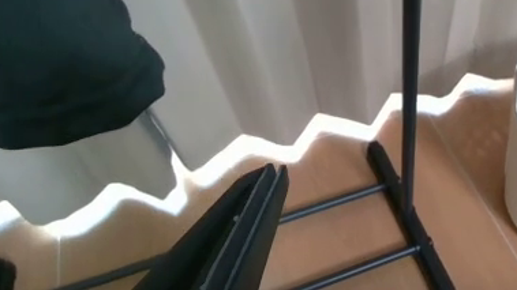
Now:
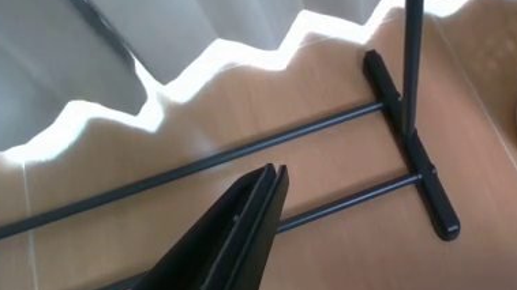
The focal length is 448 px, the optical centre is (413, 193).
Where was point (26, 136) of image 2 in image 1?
[66, 213]
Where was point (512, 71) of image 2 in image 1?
[498, 158]
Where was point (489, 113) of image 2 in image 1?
[479, 194]
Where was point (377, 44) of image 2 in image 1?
[380, 138]
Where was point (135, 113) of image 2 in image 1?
[163, 197]
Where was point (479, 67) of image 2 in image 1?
[469, 155]
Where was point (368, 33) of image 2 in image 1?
[374, 131]
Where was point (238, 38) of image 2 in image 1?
[259, 135]
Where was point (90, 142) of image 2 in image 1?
[120, 220]
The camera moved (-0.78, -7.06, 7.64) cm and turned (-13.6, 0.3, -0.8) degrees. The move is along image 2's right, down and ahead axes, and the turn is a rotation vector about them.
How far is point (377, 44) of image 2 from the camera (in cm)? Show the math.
Same point in image 1: (380, 138)
Lens distortion: small
Without the rotation = (380, 138) rotated by (13.6, -0.3, 0.8) degrees = (377, 24)
Shift in y = 24 − 44 = -20 px
Pixels from centre = 24 − 193 = -169 px
Depth = (focal length × move down − pixels from centre × move ahead) ÷ shift = (448 × (-7.06) − (-169) × 7.64) ÷ (-20) = (-3162.88 − (-1291.16)) ÷ (-20) = -1871.72 ÷ (-20) = 93.6 cm
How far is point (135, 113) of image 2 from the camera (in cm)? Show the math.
Same point in image 1: (163, 197)
Lens distortion: small
Without the rotation = (163, 197) rotated by (13.6, -0.3, 0.8) degrees = (154, 85)
Shift in y = 85 − 113 = -28 px
Pixels from centre = 85 − 193 = -108 px
Depth = (focal length × move down − pixels from centre × move ahead) ÷ shift = (448 × (-7.06) − (-108) × 7.64) ÷ (-28) = (-3162.88 − (-825.12)) ÷ (-28) = -2337.76 ÷ (-28) = 83.5 cm
